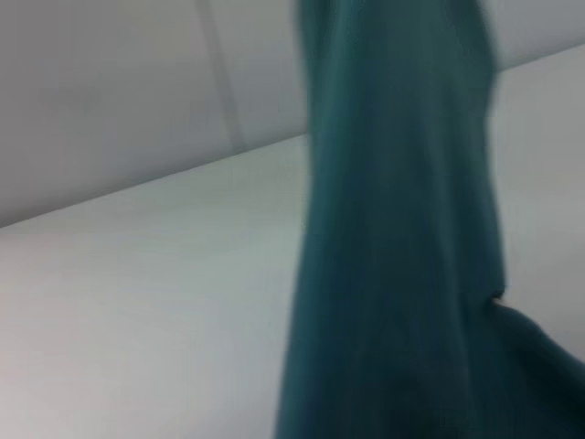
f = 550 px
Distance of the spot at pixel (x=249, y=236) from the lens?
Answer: About 19.3 inches.
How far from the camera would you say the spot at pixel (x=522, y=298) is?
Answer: About 14.0 inches.
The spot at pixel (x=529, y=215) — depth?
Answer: About 17.7 inches.
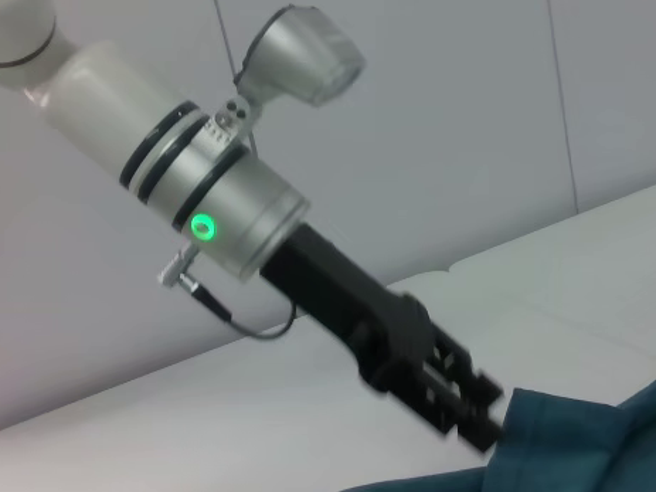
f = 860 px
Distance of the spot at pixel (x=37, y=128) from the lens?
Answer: About 30.5 inches.
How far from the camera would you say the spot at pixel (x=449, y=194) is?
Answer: About 36.8 inches.
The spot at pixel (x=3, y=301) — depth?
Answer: About 31.8 inches.
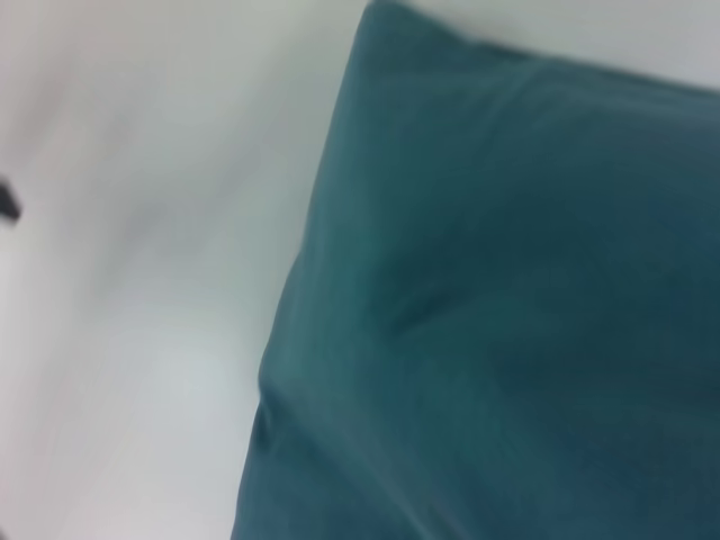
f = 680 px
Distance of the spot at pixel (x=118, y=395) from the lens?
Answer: About 13.8 inches.
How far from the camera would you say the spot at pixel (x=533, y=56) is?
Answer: About 11.7 inches.
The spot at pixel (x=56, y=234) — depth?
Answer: About 15.4 inches.
